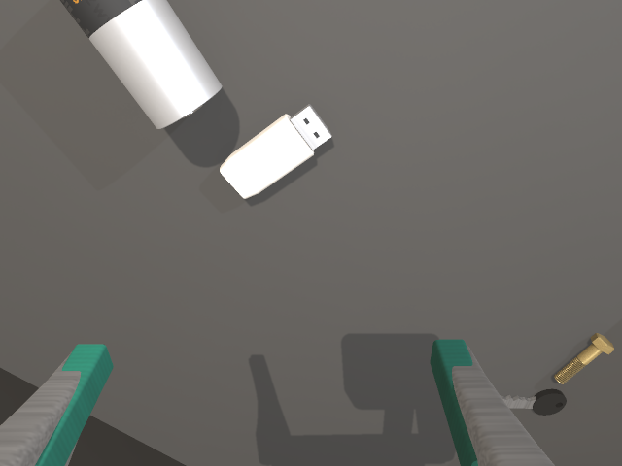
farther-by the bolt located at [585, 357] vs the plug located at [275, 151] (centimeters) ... 6
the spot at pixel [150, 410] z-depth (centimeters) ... 25
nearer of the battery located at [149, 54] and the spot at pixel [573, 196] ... battery located at [149, 54]
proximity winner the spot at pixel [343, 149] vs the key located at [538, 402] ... spot at pixel [343, 149]
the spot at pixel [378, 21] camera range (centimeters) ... 15
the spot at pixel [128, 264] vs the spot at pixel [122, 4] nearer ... spot at pixel [122, 4]
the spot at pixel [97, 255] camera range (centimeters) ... 19
